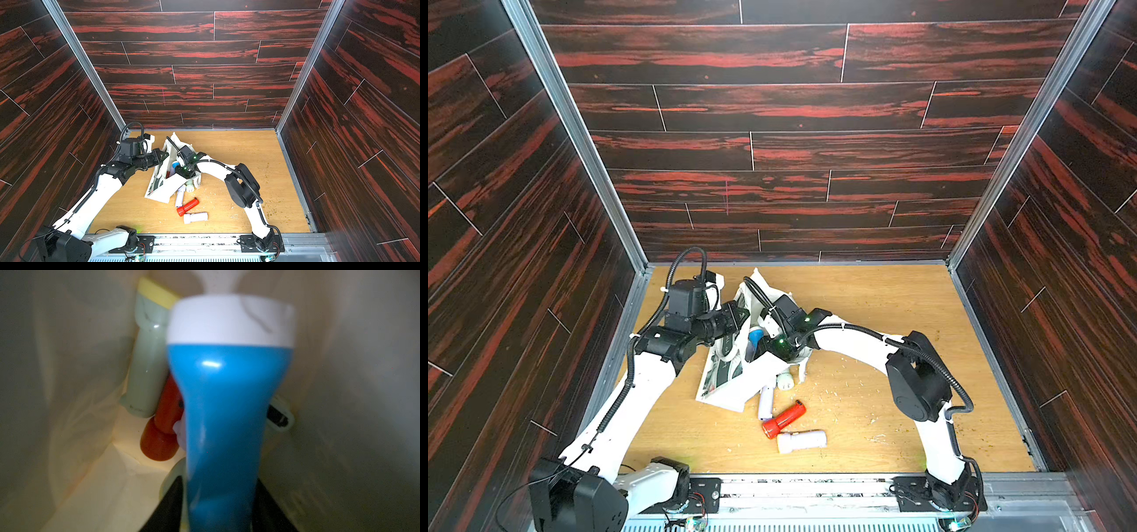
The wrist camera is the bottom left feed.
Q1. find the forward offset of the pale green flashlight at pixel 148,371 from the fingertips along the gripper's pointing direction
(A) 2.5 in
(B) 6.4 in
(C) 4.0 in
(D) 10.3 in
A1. A

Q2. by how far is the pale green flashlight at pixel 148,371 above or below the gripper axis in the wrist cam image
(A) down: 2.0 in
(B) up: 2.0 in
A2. B

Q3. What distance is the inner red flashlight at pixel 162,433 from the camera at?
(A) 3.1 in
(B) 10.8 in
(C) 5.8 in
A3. C

